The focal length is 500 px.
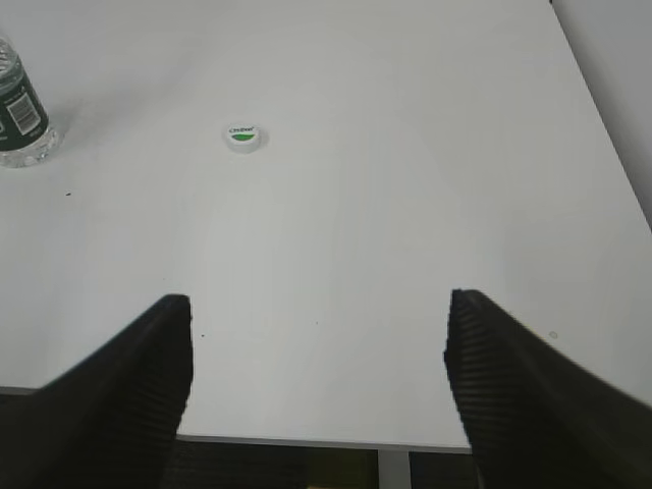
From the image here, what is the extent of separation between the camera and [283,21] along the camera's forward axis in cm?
59.2

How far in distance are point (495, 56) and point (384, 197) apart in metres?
0.271

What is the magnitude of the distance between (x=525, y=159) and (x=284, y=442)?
350mm

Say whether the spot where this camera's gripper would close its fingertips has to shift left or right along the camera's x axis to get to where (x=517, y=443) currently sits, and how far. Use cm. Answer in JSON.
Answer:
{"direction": "right", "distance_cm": 3.3}

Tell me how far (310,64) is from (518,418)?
0.515 meters

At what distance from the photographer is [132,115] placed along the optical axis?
48.0 centimetres

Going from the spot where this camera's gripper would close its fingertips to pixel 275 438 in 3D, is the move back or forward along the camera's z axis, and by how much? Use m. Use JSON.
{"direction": "forward", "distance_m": 0.205}

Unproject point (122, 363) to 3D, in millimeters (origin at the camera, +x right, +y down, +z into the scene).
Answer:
(-35, 23, 86)

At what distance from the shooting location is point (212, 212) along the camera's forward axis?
0.423m

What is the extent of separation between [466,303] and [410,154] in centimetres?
39.1

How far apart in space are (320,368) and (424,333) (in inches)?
3.30

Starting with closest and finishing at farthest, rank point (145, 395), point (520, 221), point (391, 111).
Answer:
1. point (145, 395)
2. point (520, 221)
3. point (391, 111)

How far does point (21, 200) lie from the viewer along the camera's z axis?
412 millimetres

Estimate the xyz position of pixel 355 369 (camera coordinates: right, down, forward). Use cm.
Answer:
(1.9, 10.2, 35.7)

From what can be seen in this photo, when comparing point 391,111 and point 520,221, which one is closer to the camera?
point 520,221

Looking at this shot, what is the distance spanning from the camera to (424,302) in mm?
394

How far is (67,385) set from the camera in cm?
8.0

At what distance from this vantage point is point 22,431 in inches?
2.66

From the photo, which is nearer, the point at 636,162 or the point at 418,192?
the point at 418,192

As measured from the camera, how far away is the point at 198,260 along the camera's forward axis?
1.297 feet

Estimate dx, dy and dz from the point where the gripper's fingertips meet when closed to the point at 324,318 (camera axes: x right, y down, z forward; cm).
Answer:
(-0.2, 4.4, 25.6)

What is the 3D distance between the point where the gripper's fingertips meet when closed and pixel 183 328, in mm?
33

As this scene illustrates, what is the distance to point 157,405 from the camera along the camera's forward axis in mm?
97

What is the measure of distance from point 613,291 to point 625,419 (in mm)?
400

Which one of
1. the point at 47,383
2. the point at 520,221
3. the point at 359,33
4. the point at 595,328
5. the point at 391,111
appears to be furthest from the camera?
the point at 359,33

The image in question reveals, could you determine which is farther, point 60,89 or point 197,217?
point 60,89

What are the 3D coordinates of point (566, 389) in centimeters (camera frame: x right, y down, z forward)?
(3.7, 2.5, 7.8)
